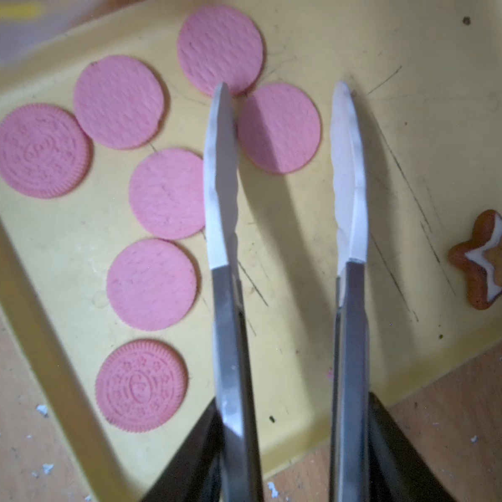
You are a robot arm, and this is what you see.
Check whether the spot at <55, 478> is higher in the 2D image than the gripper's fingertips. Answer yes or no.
No.
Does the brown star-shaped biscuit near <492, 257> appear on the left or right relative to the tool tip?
Right.
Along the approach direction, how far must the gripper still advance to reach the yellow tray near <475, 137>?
10.9 centimetres.
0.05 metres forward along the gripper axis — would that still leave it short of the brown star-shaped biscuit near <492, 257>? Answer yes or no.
Yes.
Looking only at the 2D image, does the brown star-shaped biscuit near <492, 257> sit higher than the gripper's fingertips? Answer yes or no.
Yes.
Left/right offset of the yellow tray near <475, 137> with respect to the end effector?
Right by 10.7 centimetres.
